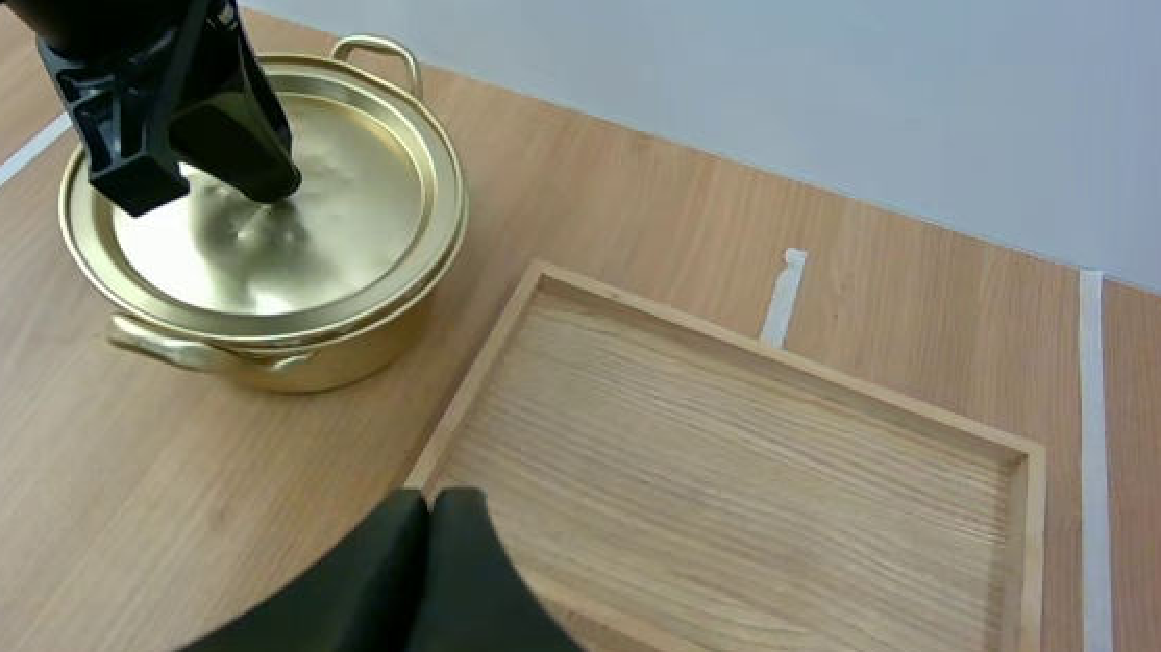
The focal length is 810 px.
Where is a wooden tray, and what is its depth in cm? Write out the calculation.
Position in the image: (759, 521)
Endpoints: (461, 386), (1038, 643)
Size in pixels = √((1038 − 461)² + (643 − 386)²) = 632 px
Physical size ≈ 25.9 cm
Distance = focal length × physical size / size in pixels = 810 × 25.9 / 632 = 33.2 cm
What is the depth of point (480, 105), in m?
0.527
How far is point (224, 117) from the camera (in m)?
0.297
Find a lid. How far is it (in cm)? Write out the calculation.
Position in the image: (226, 267)
Endpoints: (98, 286), (445, 134)
Size in pixels = √((445 − 98)² + (286 − 134)²) = 379 px
Physical size ≈ 17.1 cm
Distance = focal length × physical size / size in pixels = 810 × 17.1 / 379 = 36.5 cm
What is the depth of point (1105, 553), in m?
0.364
